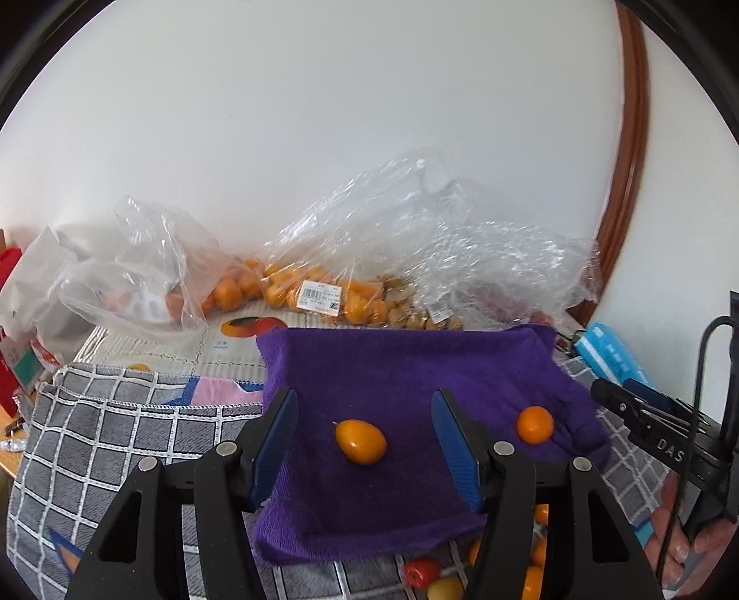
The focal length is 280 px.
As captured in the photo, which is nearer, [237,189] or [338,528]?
[338,528]

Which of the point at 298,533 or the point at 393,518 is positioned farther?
the point at 393,518

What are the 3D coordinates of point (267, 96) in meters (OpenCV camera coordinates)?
(-0.130, -0.302, 0.276)

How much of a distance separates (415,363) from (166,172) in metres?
0.44

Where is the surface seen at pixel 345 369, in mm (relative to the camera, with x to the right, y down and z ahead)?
(-18, 48, 273)

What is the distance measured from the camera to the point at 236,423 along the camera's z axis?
0.21 meters

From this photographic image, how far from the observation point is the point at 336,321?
0.35 m

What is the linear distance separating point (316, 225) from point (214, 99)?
249mm

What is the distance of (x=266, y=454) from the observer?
0.241 ft

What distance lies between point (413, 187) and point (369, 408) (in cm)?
25.3

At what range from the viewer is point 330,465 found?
19.4 cm

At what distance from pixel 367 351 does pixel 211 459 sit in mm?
228

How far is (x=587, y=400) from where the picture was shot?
242 millimetres

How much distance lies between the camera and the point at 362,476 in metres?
0.19

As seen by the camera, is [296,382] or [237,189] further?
[237,189]

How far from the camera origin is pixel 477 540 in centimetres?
15.2

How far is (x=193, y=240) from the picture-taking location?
22.4 cm

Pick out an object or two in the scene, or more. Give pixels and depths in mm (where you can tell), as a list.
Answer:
- oval orange fruit (360,441): 192 mm
- red bag (6,381)
- purple towel-lined tray (416,369): 301 mm
